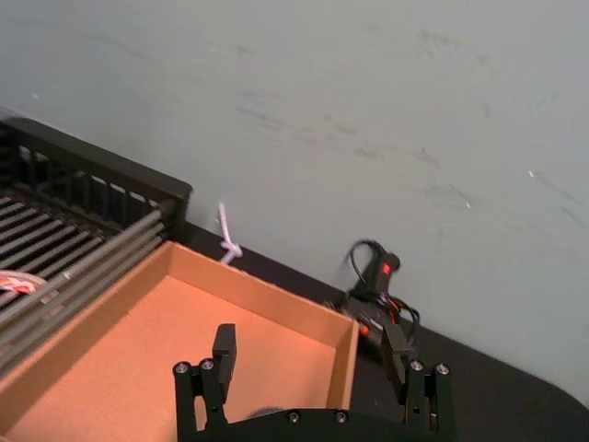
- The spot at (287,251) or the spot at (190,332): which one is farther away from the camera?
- the spot at (287,251)
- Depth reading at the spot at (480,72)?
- 32.4 centimetres
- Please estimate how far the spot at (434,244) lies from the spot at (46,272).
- 38.0 centimetres
